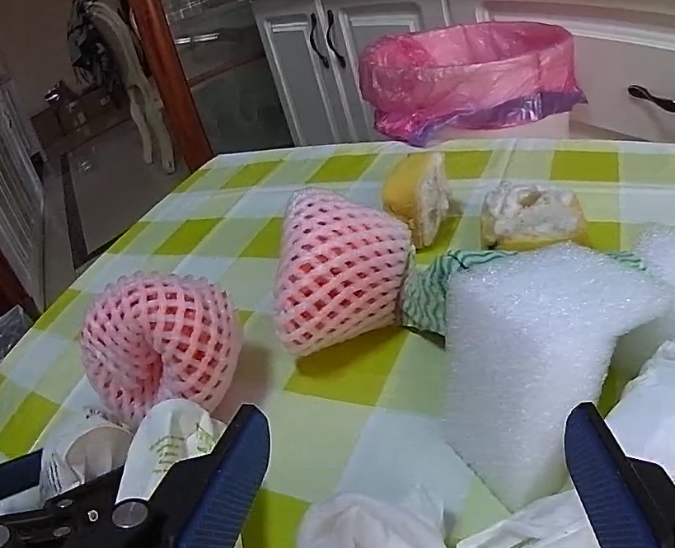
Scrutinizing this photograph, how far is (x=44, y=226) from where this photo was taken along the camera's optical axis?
2.717m

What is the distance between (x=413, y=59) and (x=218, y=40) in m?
1.024

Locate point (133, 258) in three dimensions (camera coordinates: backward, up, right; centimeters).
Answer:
(-46.9, 1.6, -20.1)

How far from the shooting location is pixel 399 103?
0.495 metres

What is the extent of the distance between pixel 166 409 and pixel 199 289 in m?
0.066

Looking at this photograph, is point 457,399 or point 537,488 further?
point 457,399

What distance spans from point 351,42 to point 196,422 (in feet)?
3.023

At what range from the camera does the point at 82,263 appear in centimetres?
206.4

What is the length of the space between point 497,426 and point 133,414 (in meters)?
0.200

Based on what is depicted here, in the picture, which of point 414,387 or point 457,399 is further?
point 414,387

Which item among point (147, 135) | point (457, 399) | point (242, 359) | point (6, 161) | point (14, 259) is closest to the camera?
point (457, 399)

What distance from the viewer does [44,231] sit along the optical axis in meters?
2.639

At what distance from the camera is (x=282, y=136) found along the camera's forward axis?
1678mm

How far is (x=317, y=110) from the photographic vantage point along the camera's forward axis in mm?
1242

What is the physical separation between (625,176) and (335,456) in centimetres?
30.1

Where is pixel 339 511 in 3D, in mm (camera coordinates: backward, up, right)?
(-149, -75, -1)

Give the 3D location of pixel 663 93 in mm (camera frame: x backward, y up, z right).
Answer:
(-466, 212, 362)

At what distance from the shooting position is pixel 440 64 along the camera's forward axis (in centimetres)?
63.6

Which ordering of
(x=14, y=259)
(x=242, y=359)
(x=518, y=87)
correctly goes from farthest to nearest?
(x=14, y=259)
(x=518, y=87)
(x=242, y=359)

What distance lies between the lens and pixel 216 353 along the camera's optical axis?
0.246 m

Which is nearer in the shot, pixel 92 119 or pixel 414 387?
pixel 414 387

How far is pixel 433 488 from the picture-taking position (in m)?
0.200

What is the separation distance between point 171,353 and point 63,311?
10.64 inches
